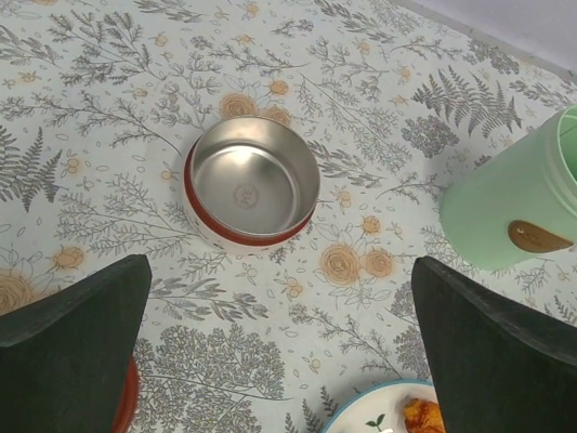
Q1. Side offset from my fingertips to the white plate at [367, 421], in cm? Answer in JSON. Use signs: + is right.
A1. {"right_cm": 6.7}

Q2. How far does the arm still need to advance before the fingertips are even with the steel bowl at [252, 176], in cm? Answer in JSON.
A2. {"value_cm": 21.9}

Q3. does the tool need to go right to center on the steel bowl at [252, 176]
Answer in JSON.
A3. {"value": false}

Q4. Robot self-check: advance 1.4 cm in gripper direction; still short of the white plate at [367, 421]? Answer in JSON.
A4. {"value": true}

